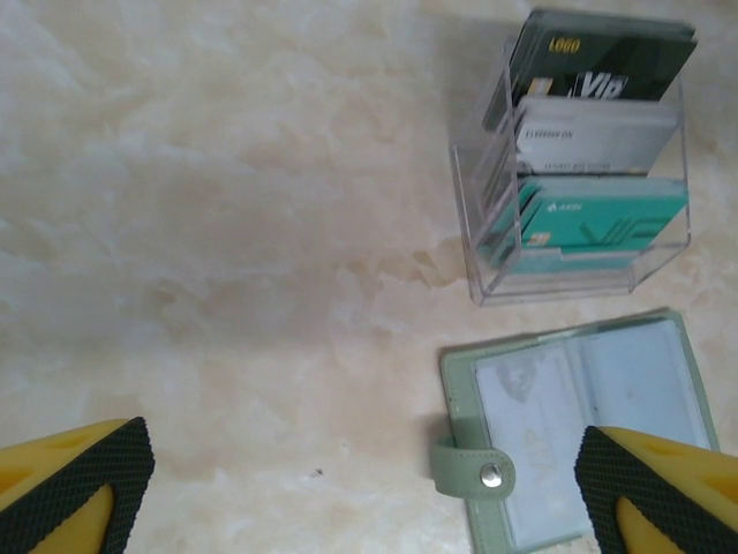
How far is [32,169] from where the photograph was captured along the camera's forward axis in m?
0.210

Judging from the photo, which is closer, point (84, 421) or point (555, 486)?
point (84, 421)

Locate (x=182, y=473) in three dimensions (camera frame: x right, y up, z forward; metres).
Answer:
(-0.079, -0.086, 0.200)

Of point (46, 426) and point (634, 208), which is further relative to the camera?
point (634, 208)

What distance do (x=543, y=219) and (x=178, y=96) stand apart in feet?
0.636

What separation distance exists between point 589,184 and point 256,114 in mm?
171

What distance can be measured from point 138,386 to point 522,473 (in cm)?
19.1

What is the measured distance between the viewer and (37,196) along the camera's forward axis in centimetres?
20.8

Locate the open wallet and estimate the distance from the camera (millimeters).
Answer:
[533,433], 234 millimeters

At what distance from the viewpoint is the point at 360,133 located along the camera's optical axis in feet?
0.828

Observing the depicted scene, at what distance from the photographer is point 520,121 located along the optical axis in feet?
0.671

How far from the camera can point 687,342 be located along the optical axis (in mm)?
271

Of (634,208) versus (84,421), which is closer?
(84,421)

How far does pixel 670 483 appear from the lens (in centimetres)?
6.8

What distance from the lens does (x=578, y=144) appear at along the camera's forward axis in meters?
0.216

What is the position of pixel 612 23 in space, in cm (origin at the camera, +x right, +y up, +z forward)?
(11.5, 11.7, 20.4)

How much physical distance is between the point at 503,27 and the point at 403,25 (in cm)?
6.9

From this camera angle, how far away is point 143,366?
205 mm
